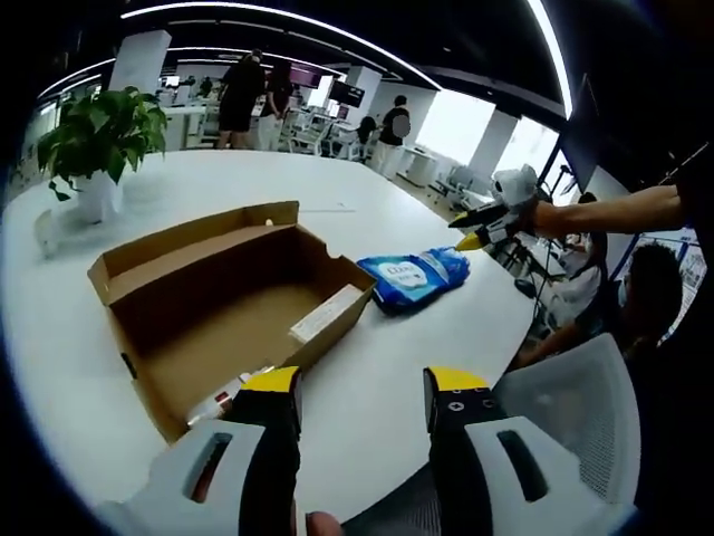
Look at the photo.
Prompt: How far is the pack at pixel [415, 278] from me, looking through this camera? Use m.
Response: 0.43 m.

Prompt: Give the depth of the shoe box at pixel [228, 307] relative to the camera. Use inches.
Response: 11 in.

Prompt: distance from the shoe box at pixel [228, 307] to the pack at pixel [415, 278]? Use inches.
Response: 13 in.

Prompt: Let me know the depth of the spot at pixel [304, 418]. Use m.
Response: 0.21 m.

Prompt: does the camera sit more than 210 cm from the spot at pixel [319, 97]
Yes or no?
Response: Yes.

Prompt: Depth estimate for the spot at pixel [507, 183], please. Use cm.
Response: 33 cm.

